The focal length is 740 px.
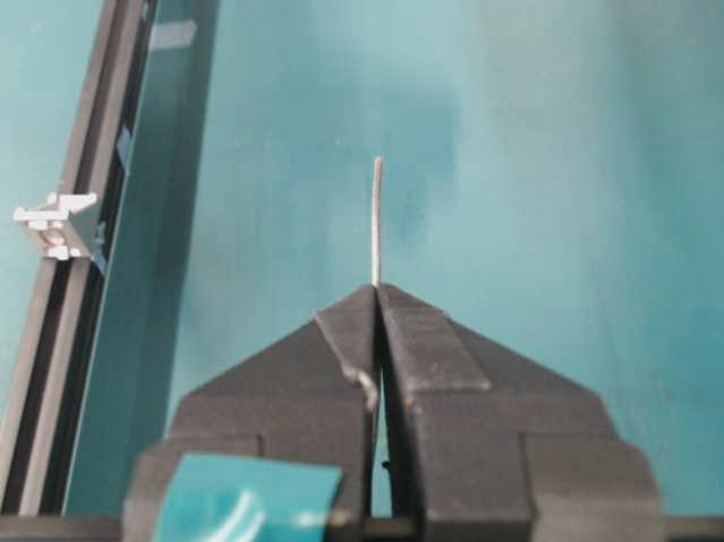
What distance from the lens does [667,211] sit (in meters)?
0.346

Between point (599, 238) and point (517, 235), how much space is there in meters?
0.038

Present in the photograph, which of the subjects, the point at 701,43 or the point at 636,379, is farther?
the point at 701,43

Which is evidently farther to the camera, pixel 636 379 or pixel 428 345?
pixel 636 379

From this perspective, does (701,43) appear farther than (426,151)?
Yes

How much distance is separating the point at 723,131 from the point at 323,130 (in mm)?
201

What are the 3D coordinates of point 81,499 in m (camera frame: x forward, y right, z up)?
(0.273, -0.105, -0.086)

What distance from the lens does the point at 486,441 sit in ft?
0.251

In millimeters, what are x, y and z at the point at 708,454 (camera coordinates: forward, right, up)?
(288, 136, -72)

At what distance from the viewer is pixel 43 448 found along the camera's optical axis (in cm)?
24.8

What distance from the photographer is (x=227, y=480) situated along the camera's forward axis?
68mm

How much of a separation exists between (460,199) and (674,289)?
0.103 metres

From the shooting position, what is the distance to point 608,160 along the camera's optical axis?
1.184 ft

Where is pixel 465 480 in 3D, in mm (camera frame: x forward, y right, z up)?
(71, 10, -20)

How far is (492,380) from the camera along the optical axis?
8.9 cm

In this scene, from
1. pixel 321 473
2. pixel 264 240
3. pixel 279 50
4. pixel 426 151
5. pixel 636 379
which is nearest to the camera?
pixel 321 473

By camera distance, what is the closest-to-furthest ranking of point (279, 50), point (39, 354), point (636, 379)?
point (39, 354), point (636, 379), point (279, 50)

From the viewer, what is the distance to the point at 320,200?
0.345 metres

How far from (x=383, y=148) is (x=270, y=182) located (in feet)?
0.191

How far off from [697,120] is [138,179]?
0.279 m

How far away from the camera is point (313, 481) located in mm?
68

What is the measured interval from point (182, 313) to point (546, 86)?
218 millimetres

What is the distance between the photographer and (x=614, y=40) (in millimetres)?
402
